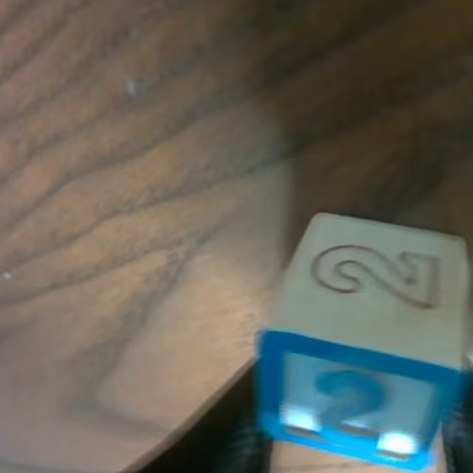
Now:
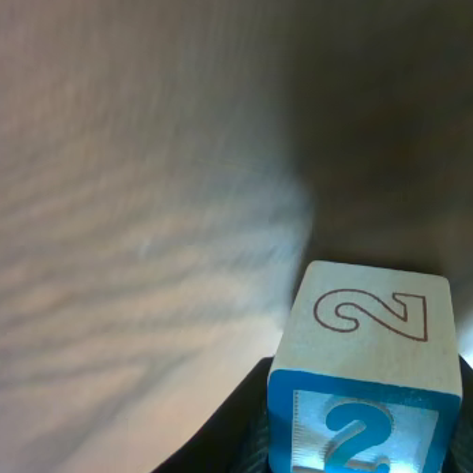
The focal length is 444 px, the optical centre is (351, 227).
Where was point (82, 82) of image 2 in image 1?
out of view
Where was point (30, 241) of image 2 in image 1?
[2, 115]
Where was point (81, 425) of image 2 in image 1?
[112, 335]
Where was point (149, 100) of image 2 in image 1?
out of view
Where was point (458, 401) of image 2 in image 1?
on the gripper
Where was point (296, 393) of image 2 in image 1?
moved
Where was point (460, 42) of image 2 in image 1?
out of view
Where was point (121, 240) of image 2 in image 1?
[99, 92]
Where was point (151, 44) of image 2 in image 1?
out of view
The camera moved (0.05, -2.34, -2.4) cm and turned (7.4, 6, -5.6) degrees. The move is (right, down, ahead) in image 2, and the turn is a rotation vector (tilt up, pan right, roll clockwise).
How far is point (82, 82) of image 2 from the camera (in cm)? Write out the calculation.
Same point in image 1: out of view, so can't triangulate
Depth ~ 9.1 cm
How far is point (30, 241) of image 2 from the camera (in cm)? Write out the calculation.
Same point in image 1: (2, 115)
Lens distortion: too large to triangulate
Depth ~ 11.1 cm
